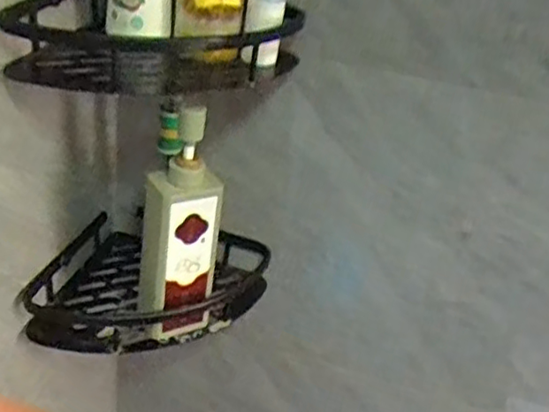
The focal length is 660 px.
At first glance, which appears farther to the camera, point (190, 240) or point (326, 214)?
point (326, 214)

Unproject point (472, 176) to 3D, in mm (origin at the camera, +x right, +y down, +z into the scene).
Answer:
(208, -31, 700)

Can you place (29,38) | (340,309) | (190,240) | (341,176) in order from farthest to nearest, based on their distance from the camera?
1. (340,309)
2. (341,176)
3. (190,240)
4. (29,38)

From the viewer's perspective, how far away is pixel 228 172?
0.783 m

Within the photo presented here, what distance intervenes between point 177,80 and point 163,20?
65mm

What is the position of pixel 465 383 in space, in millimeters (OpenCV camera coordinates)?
(236, 219, 820)

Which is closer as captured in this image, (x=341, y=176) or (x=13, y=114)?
(x=13, y=114)

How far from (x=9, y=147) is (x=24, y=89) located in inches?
2.24

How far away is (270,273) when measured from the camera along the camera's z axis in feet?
2.715

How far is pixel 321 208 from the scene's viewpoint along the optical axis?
2.531 feet

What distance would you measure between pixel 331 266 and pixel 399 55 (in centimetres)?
26.5

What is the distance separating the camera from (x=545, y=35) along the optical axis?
63.0 centimetres

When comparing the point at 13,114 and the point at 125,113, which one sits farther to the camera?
the point at 125,113

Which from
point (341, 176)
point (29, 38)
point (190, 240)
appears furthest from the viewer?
point (341, 176)

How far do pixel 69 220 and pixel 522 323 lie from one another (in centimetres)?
53.3

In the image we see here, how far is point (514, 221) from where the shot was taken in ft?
2.351

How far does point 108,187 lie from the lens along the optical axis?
0.819 meters

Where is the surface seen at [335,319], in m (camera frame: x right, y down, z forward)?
(0.077, 0.143, 0.833)

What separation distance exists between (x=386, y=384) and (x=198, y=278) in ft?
1.027

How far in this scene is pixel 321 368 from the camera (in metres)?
0.875

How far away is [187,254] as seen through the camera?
0.667m

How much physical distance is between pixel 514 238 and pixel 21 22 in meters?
0.542

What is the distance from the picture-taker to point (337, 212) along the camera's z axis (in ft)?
2.526
